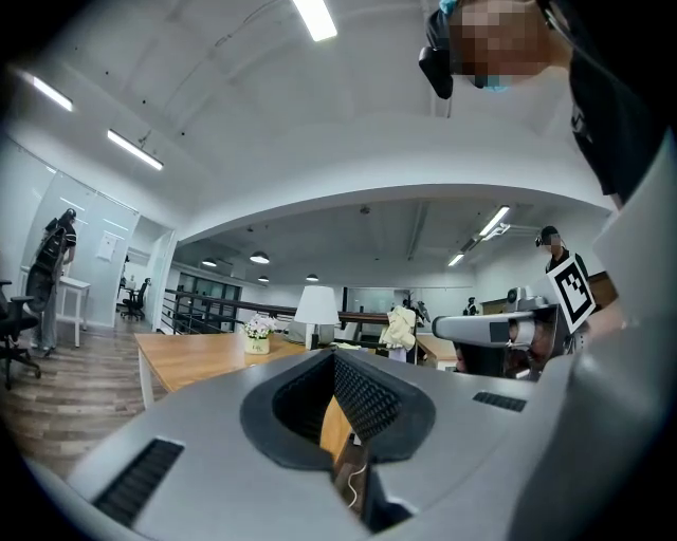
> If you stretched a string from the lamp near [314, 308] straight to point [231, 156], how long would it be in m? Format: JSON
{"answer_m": 3.63}
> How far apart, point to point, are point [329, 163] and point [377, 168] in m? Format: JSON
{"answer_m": 0.62}
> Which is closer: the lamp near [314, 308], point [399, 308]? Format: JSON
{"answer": "lamp near [314, 308]"}
